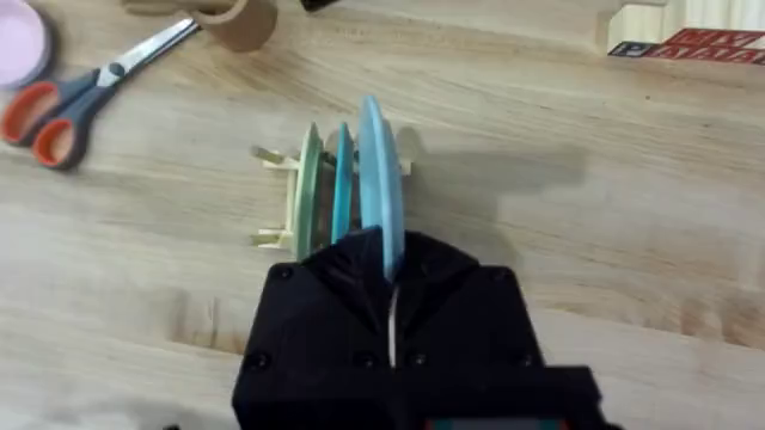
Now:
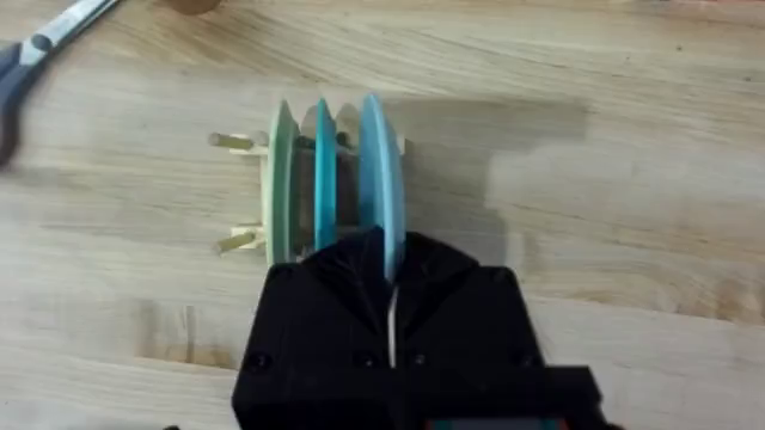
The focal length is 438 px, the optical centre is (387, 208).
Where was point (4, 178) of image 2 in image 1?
[71, 179]
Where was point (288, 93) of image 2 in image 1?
[316, 118]
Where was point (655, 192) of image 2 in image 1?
[626, 218]
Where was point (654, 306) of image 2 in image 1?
[625, 319]
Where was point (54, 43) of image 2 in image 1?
[126, 70]
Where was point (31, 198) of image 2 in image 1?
[92, 197]
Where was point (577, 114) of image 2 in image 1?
[558, 147]
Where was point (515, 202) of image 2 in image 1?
[504, 220]
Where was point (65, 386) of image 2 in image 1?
[101, 363]
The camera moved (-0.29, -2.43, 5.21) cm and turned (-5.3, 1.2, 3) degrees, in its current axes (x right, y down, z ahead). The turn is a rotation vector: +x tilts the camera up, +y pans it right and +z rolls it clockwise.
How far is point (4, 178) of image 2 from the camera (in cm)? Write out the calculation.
Match in image 1: (71, 179)
Lens distortion: small
With the camera's turn undone = (71, 179) rotated by (5.3, -1.2, -3) degrees = (52, 155)
Disparity in x = 52 - 4 = 48 px
Pixels from centre = 52 - 387 = -335 px
Depth = (focal length × move right - pixels from centre × move ahead) / disparity = (438 × (-0.29) - (-335) × 5.21) / 48 = (-127.02 - (-1745.35)) / 48 = 1618.33 / 48 = 33.7 cm
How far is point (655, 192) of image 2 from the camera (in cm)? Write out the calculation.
Match in image 1: (626, 218)
Lens distortion: small
With the camera's turn undone = (626, 218) rotated by (5.3, -1.2, -3) degrees = (614, 165)
Disparity in x = 614 - 655 = -41 px
Pixels from centre = 614 - 387 = 227 px
Depth = (focal length × move right - pixels from centre × move ahead) / disparity = (438 × (-0.29) - 227 × 5.21) / (-41) = (-127.02 - 1182.67) / (-41) = -1309.69 / (-41) = 31.9 cm
